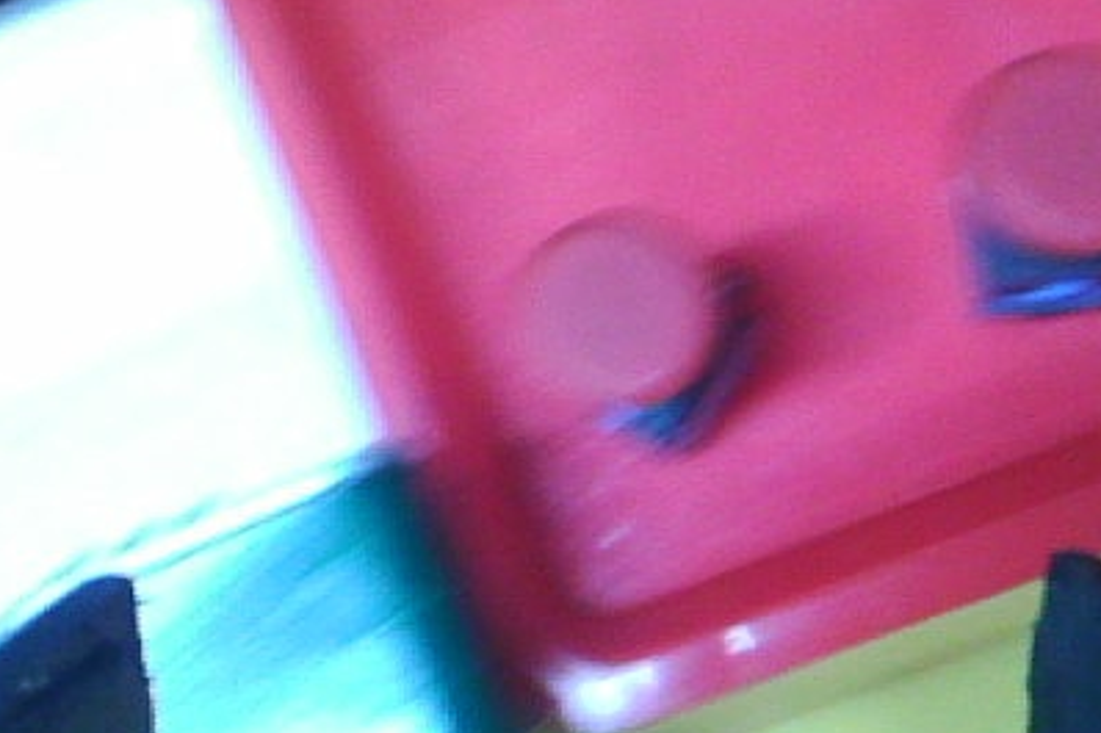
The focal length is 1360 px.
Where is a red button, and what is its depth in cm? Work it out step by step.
Position in the image: (1074, 147)
Endpoints: (1073, 45), (1073, 253)
Apparent size = 253 - 45 = 208 px
True size ~ 3.6 cm
Distance = focal length * true size / apparent size = 1360 * 3.6 / 208 = 23.5 cm
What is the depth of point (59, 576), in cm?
33.9
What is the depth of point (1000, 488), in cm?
28.8
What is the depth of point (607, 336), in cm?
24.7
